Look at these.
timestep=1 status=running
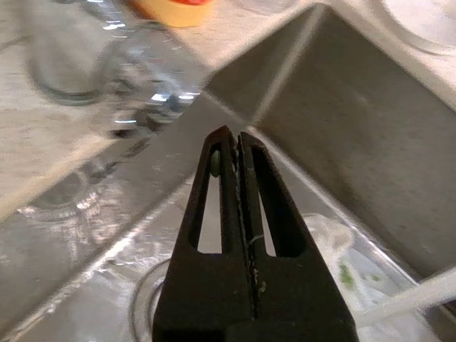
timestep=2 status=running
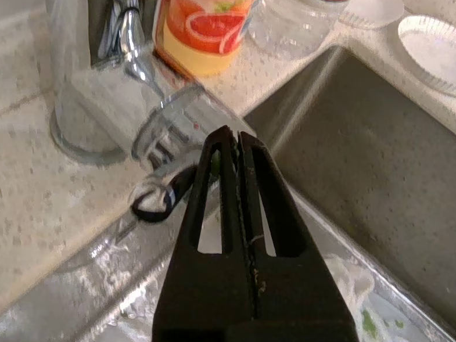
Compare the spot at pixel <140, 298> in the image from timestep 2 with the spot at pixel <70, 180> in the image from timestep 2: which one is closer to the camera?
The spot at pixel <70, 180> in the image from timestep 2 is the nearer one.
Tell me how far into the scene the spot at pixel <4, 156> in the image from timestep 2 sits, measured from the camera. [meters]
Maybe 0.183 m.
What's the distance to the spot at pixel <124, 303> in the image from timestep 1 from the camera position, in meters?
It's roughly 0.387 m from the lens.
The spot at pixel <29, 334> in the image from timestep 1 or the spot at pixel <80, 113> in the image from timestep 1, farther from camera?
That would be the spot at pixel <29, 334> in the image from timestep 1.
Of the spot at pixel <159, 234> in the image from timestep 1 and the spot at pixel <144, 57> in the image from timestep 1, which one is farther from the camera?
Looks like the spot at pixel <159, 234> in the image from timestep 1.
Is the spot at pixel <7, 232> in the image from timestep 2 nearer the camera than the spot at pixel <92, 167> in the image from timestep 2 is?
yes
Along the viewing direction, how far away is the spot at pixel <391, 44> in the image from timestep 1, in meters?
Close to 0.347 m.
